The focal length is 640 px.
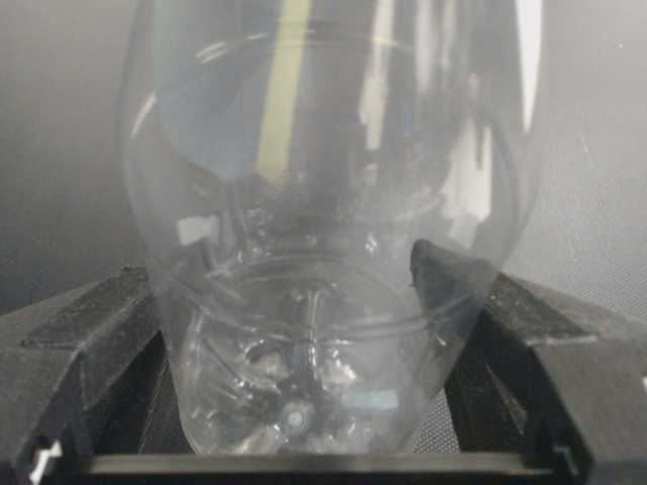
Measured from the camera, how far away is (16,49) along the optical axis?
254 millimetres

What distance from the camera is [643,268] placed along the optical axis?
0.223 m

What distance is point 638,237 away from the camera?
231mm

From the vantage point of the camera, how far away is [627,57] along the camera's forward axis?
290 millimetres
